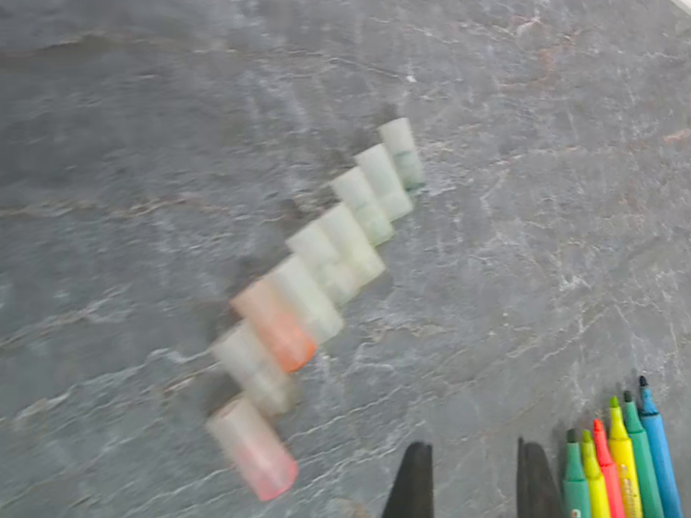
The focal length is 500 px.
depth margin the surface at (665, 516) over the surface at (158, 119):
12 cm
depth margin the surface at (418, 23) over the surface at (32, 276):
9 cm
depth margin the surface at (400, 156) over the surface at (159, 192):
4 cm
distance camera to the surface at (222, 113):
23 cm
